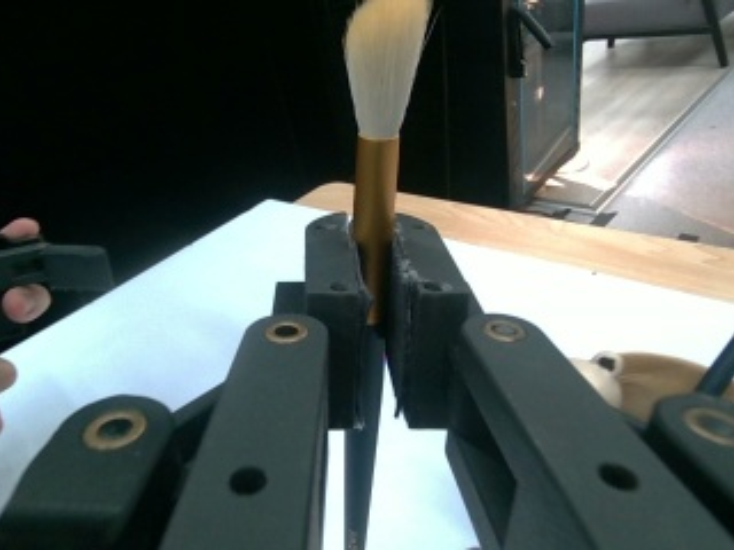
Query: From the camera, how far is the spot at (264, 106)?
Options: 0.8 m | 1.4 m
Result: 1.4 m
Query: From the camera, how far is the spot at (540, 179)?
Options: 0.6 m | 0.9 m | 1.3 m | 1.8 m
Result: 1.8 m
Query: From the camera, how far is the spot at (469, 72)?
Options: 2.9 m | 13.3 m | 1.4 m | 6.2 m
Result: 1.4 m
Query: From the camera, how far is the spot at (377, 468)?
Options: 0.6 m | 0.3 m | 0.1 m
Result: 0.3 m
